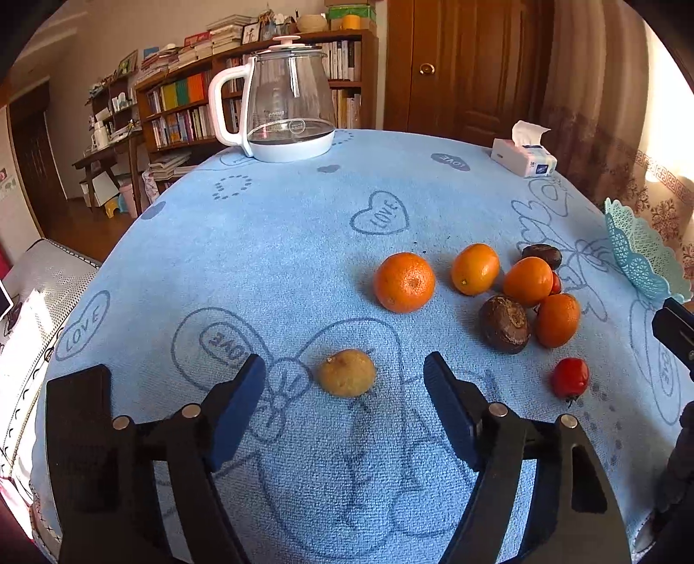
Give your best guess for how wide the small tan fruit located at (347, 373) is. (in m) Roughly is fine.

0.03

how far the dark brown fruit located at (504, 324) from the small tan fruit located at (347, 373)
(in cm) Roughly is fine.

10

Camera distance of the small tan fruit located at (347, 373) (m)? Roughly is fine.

0.12

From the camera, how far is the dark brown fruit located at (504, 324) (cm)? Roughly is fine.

14

